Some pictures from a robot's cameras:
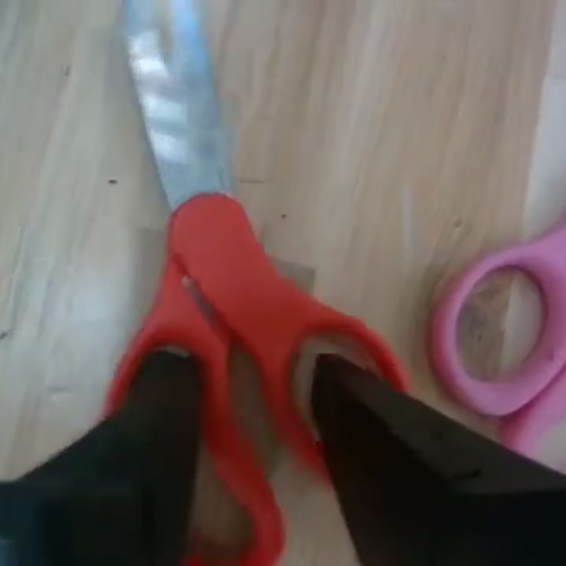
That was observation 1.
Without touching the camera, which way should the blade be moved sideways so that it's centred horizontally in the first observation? right
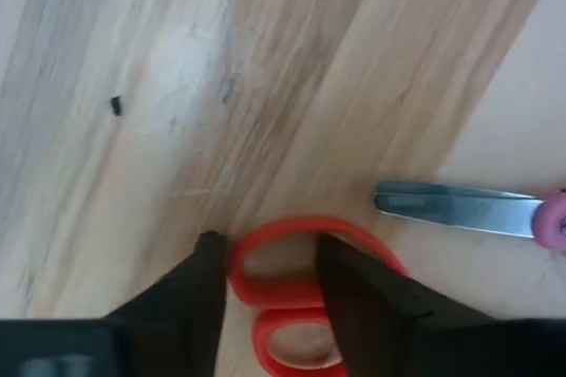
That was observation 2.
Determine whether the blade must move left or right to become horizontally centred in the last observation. left
